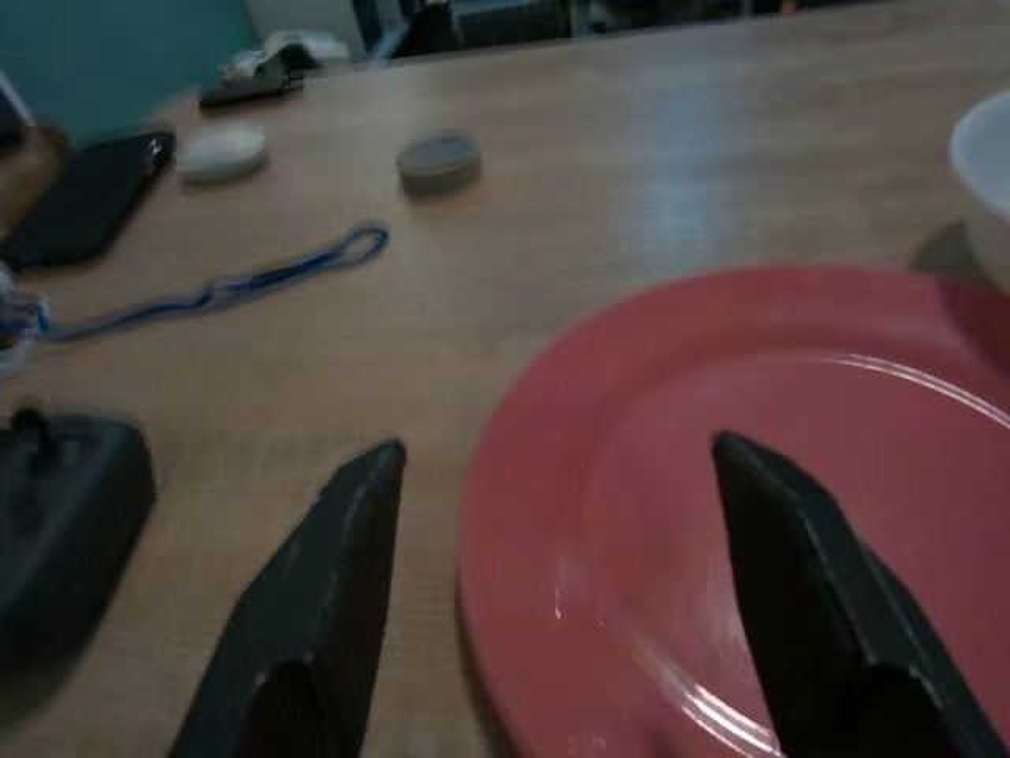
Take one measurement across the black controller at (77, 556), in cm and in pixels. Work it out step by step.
Physical span ≈ 7.6 cm
Edge pixels: (77, 416), (77, 643)
Span in pixels = 643 − 416 = 227 px
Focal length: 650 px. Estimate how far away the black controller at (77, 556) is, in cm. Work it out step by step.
Distance from the camera = focal length × physical span / span in pixels = 650 × 7.6 / 227 = 21.8 cm
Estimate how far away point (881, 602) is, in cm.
6.8
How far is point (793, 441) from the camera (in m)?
0.21
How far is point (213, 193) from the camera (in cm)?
43.2
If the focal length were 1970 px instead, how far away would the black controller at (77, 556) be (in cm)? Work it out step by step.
Distance from the camera = focal length × physical span / span in pixels = 1970 × 7.6 / 227 = 66.0 cm
